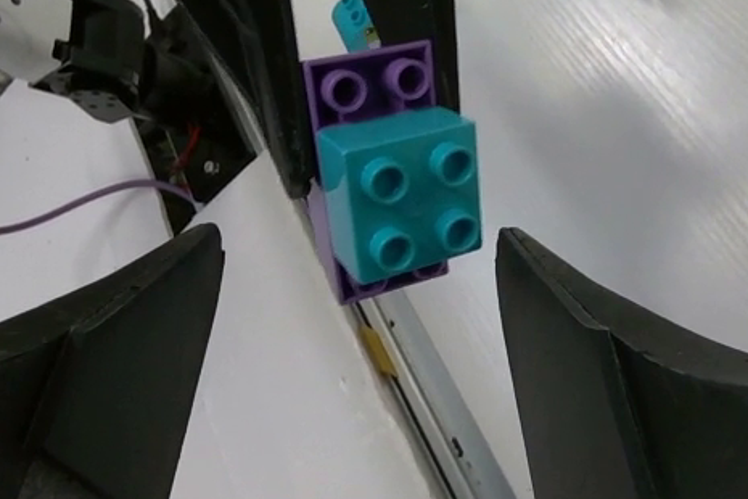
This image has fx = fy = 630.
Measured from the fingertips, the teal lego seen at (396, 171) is 3 centimetres away.
